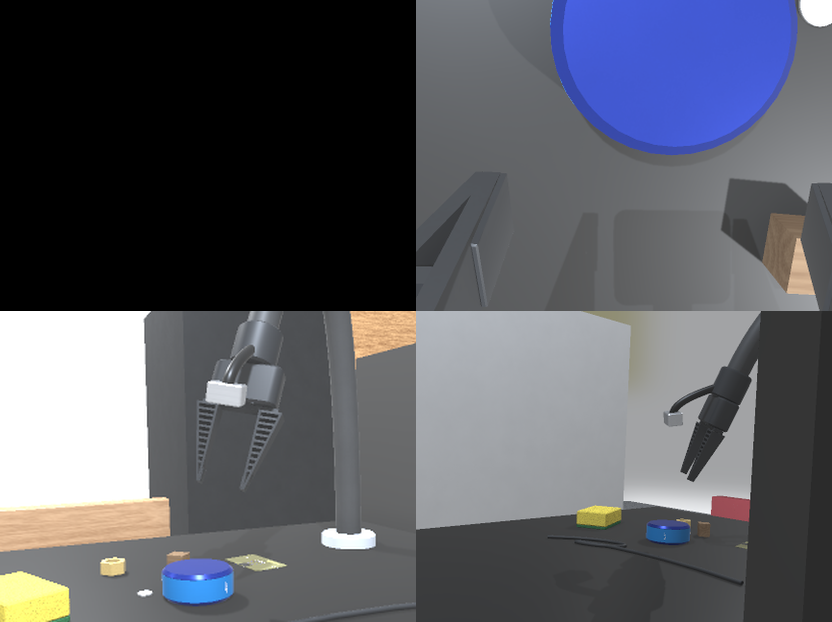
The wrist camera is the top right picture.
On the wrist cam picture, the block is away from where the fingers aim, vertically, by four inches down.
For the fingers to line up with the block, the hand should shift two inches to the right.
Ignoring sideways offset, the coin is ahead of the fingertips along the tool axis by six inches.
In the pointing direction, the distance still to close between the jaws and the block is four inches.
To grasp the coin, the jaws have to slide right.
